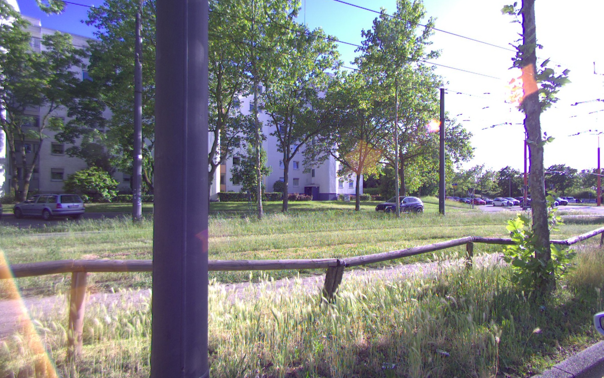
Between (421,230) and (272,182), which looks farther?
(272,182)

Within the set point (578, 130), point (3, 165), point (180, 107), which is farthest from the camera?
point (3, 165)

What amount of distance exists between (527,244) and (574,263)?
1.15 meters

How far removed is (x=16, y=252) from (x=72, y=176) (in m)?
32.0

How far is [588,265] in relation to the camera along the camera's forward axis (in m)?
5.06

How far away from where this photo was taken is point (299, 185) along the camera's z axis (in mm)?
53484

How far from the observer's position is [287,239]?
8.81 metres

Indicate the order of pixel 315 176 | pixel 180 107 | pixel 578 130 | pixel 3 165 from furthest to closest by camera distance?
1. pixel 315 176
2. pixel 3 165
3. pixel 578 130
4. pixel 180 107

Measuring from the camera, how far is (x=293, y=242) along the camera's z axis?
8.53 m

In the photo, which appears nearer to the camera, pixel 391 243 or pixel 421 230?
pixel 391 243

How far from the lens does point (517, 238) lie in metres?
4.37

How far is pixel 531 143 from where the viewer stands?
14.0 feet

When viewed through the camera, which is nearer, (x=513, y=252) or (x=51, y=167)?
(x=513, y=252)

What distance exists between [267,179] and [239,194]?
8.82 metres

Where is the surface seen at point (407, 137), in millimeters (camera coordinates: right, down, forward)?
(11100, -5224, 32915)

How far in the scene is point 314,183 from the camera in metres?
52.2

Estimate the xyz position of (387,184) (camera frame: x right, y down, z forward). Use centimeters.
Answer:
(1358, -71, 4948)

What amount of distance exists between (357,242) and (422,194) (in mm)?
62140

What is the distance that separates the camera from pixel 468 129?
31.7 meters

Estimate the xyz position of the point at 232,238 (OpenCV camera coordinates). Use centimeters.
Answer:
(-188, 129, 853)

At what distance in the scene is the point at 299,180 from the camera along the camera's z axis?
53498mm

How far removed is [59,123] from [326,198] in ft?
103

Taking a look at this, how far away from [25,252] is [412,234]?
10.3 m
